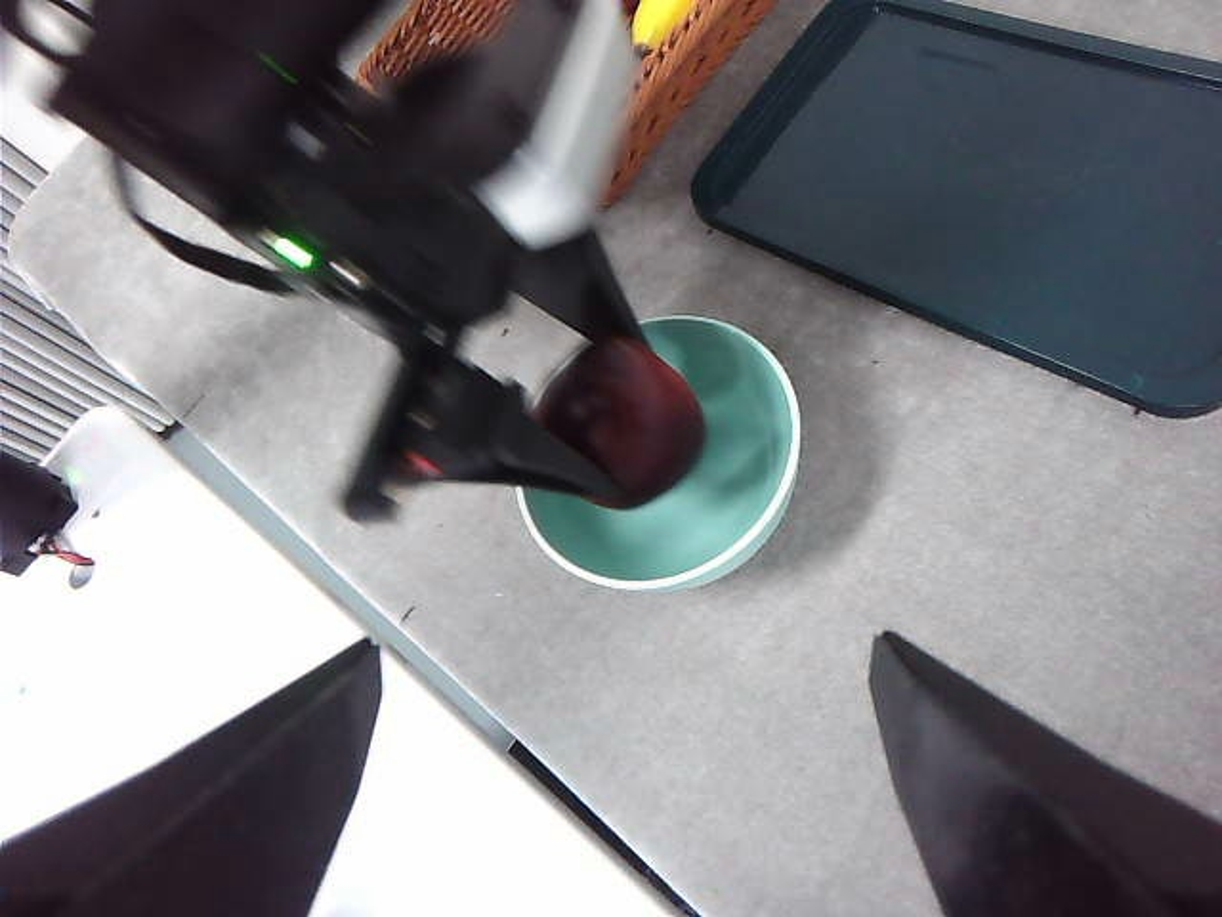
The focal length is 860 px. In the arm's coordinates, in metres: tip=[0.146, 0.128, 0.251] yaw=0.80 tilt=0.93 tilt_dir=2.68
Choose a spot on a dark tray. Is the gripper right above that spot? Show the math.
Dark tray: pixel (1007, 176)
Where the gripper would land: (863, 825)
Gap right in the image ≈ 0.099 m
Gap up in the image ≈ 0.270 m
Image right, in the arm's axes = (cos(yaw), sin(yaw)) = (cos(0.80), sin(0.80)) = (0.697, 0.717)
Image up, in the arm's axes = (-sin(yaw), cos(yaw)) = (-0.717, 0.697)
Move = gap right * image right + gap up * image up = 0.099 * (0.697, 0.717) + 0.270 * (-0.717, 0.697) = (-0.125, 0.259) m
New position = tip + move = (0.146, 0.128) + (-0.125, 0.259) = (0.021, 0.387) m
Length of the move = sqrt((-0.125)^2 + 0.259^2) = 0.288 m
Lined up (within 0.02 m)? 0.288 >= 0.02, so no
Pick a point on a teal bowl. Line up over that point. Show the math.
Teal bowl: pixel (701, 530)
Where the gripper would land: (863, 825)
Gap right in the image ≈ -0.051 m
Gap up in the image ≈ 0.115 m
Image right, in the arm's axes = (cos(yaw), sin(yaw)) = (cos(0.80), sin(0.80)) = (0.697, 0.717)
Image up, in the arm's axes = (-sin(yaw), cos(yaw)) = (-0.717, 0.697)
Move = gap right * image right + gap up * image up = -0.051 * (0.697, 0.717) + 0.115 * (-0.717, 0.697) = (-0.118, 0.044) m
New position = tip + move = (0.146, 0.128) + (-0.118, 0.044) = (0.028, 0.172) m
Length of the move = sqrt((-0.118)^2 + 0.044^2) = 0.126 m
Lined up already (within 0.02 m)? 0.126 >= 0.02, so no
